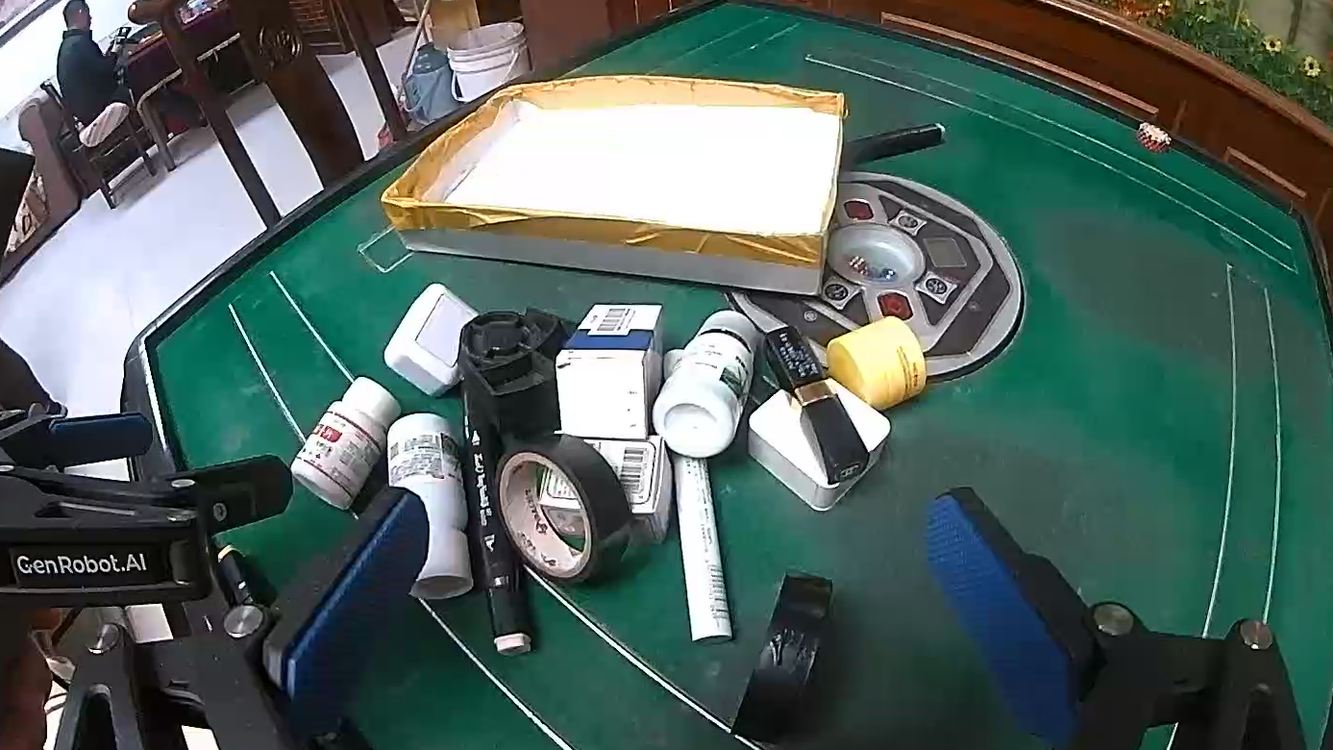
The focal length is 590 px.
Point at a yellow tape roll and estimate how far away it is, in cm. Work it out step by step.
Position in the image: (881, 362)
Edge pixels: (860, 327), (894, 404)
Apparent size = sqrt((894 - 860)**2 + (404 - 327)**2) = 84 px
Physical size ~ 3.8 cm
Distance from the camera = focal length * physical size / apparent size = 590 * 3.8 / 84 = 26.7 cm
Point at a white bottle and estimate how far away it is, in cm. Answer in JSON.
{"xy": [342, 450], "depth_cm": 23.8}
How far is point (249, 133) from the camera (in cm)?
254.8
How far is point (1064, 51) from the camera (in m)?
0.955
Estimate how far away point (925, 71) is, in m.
0.550
